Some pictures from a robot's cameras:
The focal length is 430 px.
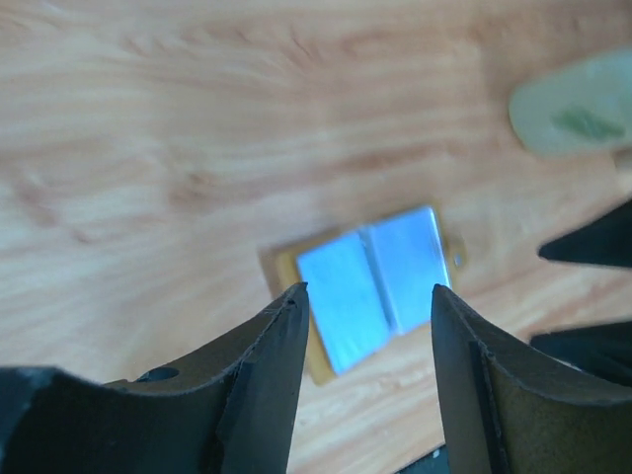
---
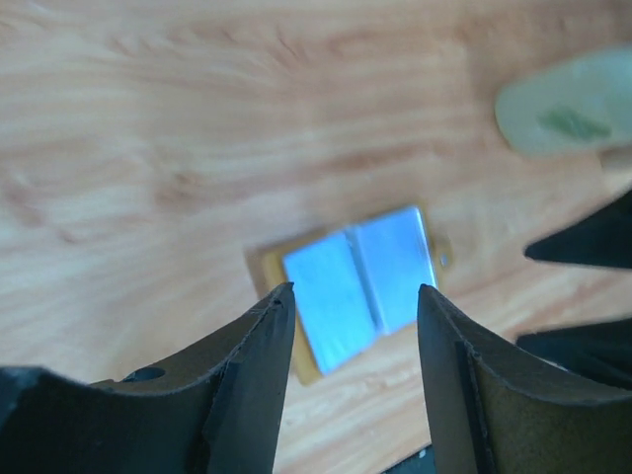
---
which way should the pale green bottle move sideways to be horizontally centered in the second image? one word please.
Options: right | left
left

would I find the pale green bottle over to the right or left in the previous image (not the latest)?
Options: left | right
right

